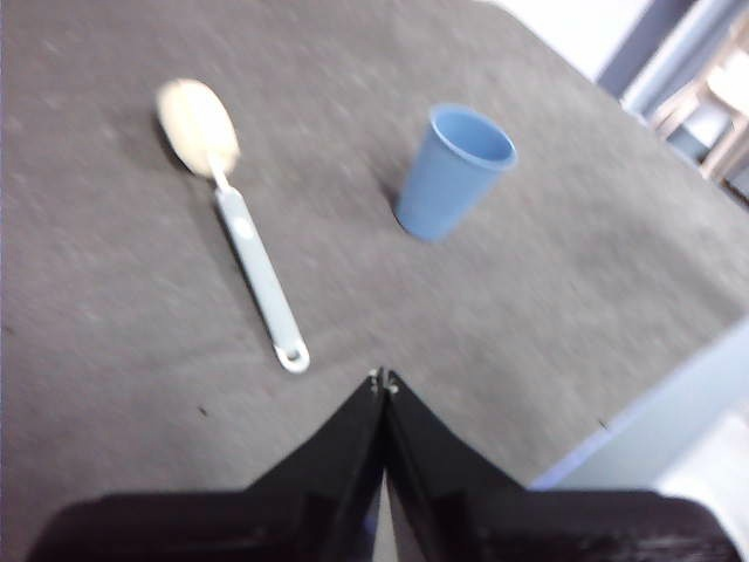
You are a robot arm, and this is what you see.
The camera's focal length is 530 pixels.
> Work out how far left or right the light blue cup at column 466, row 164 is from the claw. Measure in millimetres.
70 millimetres to the right
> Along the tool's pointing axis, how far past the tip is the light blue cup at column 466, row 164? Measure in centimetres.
around 33.9 centimetres
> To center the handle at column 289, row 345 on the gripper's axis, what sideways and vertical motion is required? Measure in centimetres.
6.5 centimetres to the left; 9.8 centimetres down
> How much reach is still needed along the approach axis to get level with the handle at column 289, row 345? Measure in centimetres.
around 21.3 centimetres
